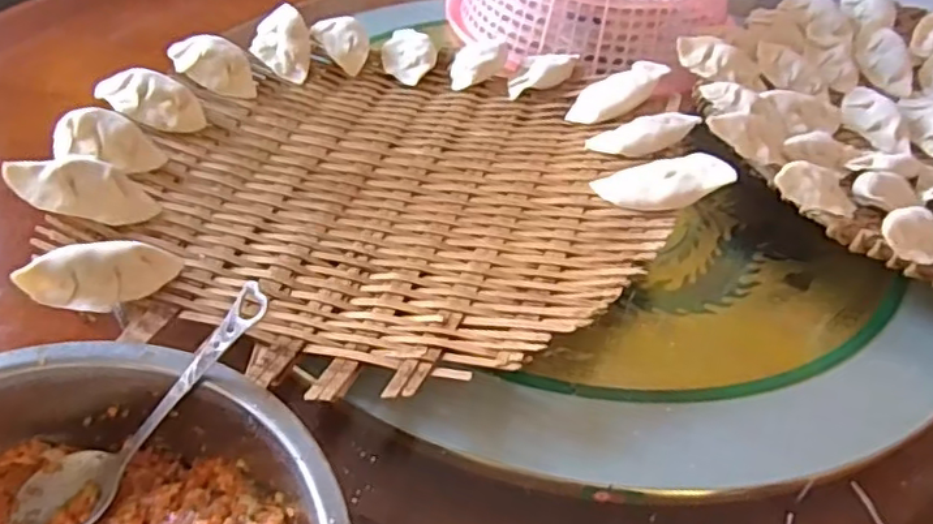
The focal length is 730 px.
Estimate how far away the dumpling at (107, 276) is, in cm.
38.0
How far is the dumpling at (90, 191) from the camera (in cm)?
41.9
